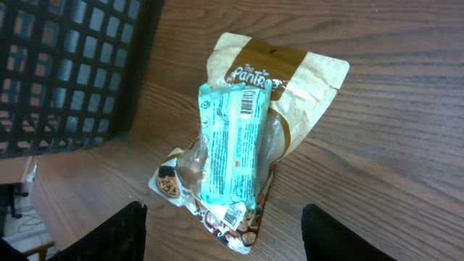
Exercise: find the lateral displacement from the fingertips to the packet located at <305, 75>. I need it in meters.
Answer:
Right 0.073 m
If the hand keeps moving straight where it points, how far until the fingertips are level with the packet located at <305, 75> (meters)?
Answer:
About 0.161 m
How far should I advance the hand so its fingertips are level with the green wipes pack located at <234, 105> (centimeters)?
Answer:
About 14.7 cm
